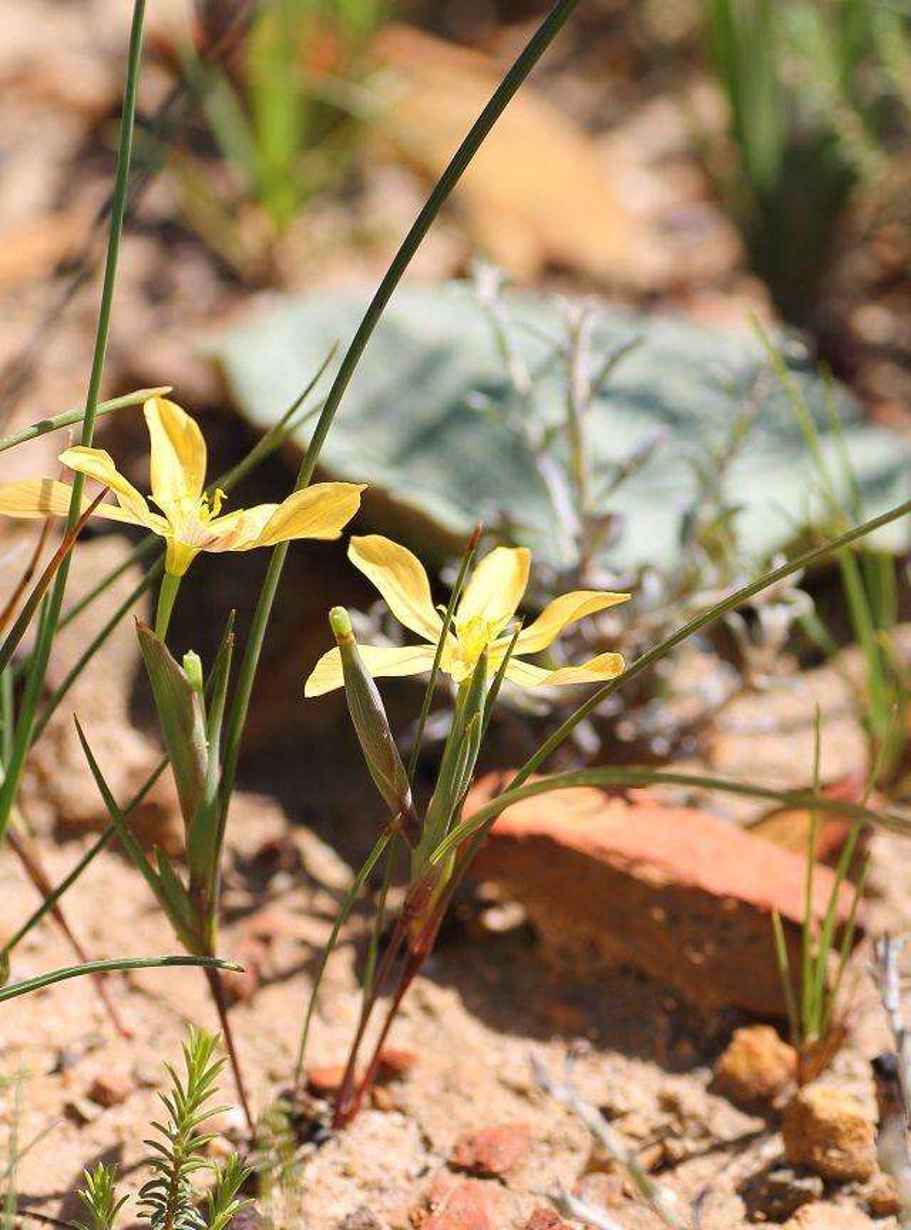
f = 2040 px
How much greater is the camera distance to the reddish stone at (654, 891) than to the flower bud at (372, 726)?
(A) 7.5 cm
(B) 28.6 cm
(C) 14.6 cm
-> A
What's the depth of the green seedling plant at (820, 950) in this frame?
(A) 18.3 cm
(B) 27.5 cm
-> B
Tell me the distance between the camera and the yellow flower at (467, 619).
(A) 24.5 cm
(B) 45.9 cm
-> A
How far is the reddish stone at (654, 891) located from the spot at (881, 491)?
(A) 19.0 cm
(B) 13.2 cm
(C) 9.2 cm
-> B
Taking depth into account, what's the distance between the spot at (288, 822) and the yellow flower at (467, 619)?
(A) 2.9 cm
(B) 12.2 cm
(C) 25.3 cm
(D) 5.9 cm
-> B
Give the depth of the spot at (100, 689) relative to the camera.
(A) 18.0 cm
(B) 36.8 cm
-> B
Give the depth of the spot at (288, 822) relative to the camera.
(A) 110.6 cm
(B) 35.8 cm
(C) 62.9 cm
-> B
